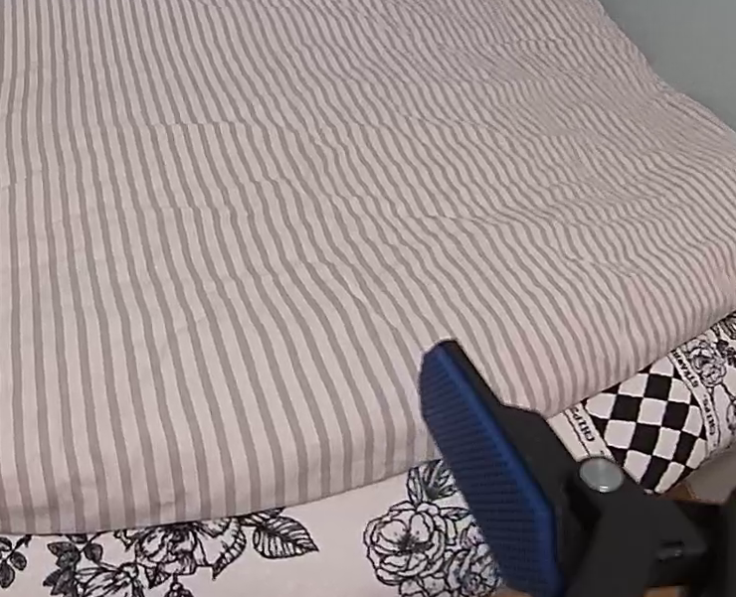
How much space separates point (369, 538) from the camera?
55.9 cm

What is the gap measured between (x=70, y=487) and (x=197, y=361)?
0.17 m

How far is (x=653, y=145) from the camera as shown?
1.06 meters

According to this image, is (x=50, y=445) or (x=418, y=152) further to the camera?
(x=418, y=152)

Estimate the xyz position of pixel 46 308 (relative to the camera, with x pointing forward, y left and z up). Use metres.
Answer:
(0.567, 0.326, -0.018)

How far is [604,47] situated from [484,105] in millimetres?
438

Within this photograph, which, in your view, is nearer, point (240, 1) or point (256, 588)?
point (256, 588)

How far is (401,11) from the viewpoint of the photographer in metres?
1.15

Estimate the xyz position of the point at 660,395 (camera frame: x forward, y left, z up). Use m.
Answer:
(0.754, -0.401, -0.143)

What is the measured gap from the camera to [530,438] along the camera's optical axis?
0.10 metres

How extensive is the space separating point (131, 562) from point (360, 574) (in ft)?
0.67

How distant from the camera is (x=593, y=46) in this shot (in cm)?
121.9

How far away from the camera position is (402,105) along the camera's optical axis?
0.97 meters

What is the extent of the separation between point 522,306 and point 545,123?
0.47m

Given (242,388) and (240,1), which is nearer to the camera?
(242,388)

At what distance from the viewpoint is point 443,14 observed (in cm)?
118.5

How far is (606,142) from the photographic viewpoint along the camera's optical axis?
41.25 inches
